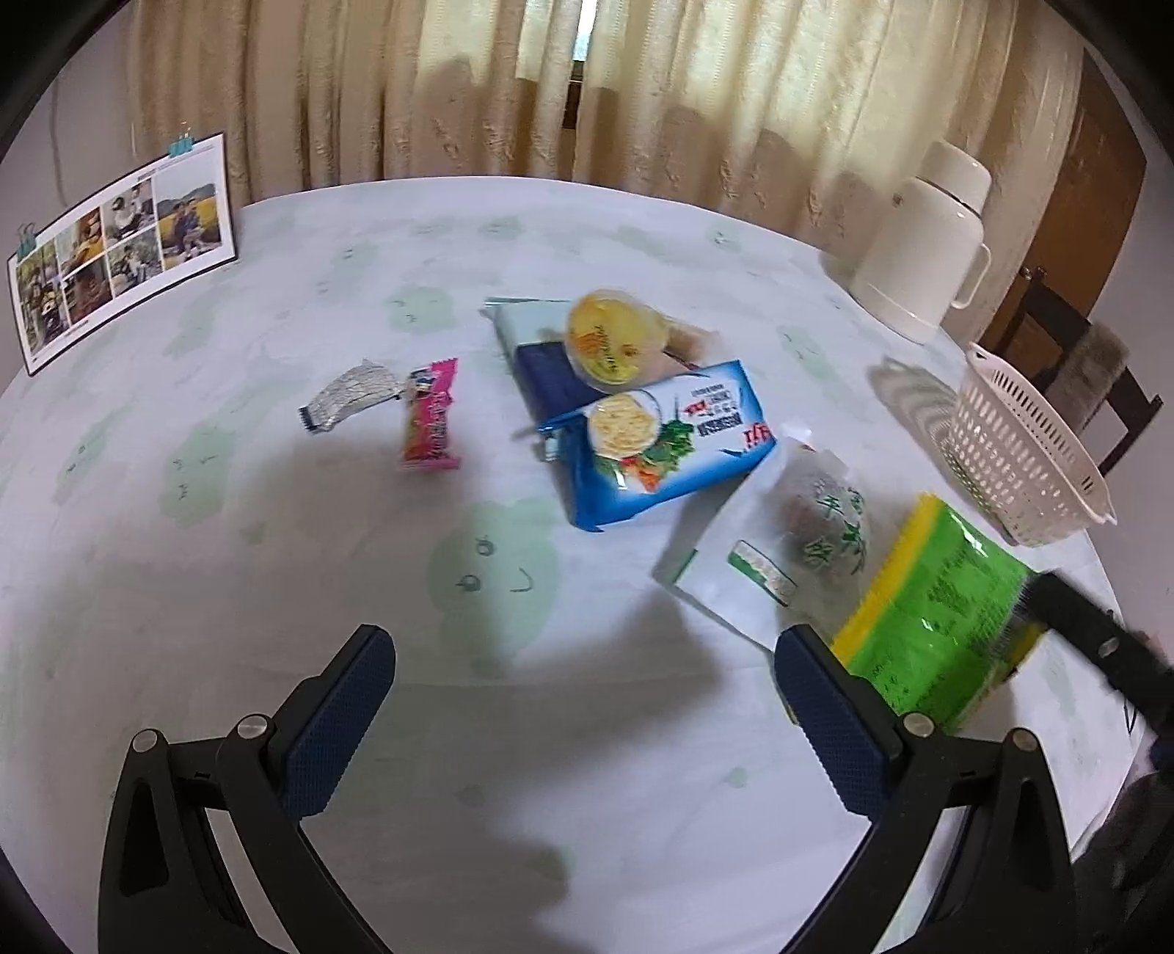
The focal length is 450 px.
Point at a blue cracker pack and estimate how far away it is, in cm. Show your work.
Pixel: (650, 445)
Opposite edges: (637, 390), (679, 495)
Apparent span = sqrt((679 - 637)^2 + (495 - 390)^2) = 113 px
Physical span: about 4.2 cm
Distance from the camera = focal length * physical span / apparent span = 450 * 4.2 / 113 = 16.7 cm
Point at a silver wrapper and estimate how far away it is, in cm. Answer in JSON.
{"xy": [368, 382], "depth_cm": 18.5}
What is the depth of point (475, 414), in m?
0.198
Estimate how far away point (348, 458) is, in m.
0.171
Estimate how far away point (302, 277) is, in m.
0.269
